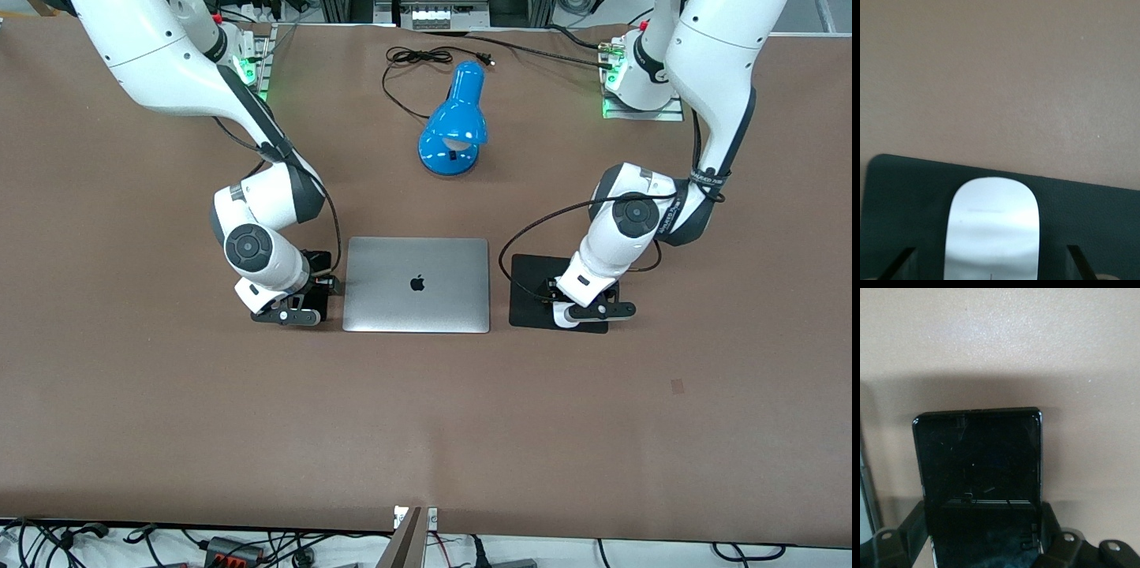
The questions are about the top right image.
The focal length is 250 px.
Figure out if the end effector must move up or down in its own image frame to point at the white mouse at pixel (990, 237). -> For the fingers to point right at the white mouse at pixel (990, 237), the wrist-cam view says move up.
